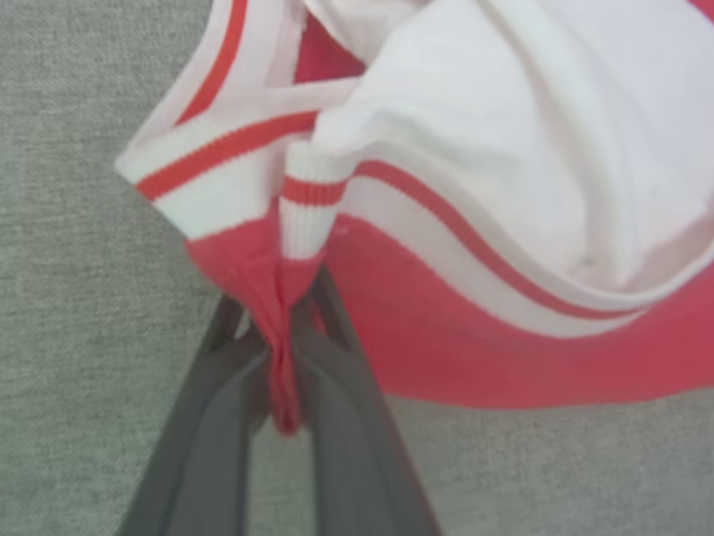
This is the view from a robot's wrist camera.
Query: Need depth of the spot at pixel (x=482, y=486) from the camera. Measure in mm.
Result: 149 millimetres, roughly.
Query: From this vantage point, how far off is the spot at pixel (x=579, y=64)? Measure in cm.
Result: 9.6 centimetres.
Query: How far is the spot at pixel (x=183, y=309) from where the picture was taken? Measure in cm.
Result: It's about 12.6 centimetres away.
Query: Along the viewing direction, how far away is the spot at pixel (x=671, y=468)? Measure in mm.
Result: Close to 166 millimetres.
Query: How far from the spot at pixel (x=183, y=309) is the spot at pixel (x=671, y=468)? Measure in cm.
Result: 14.4 centimetres or so.
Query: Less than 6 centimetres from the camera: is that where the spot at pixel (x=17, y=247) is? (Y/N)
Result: N.
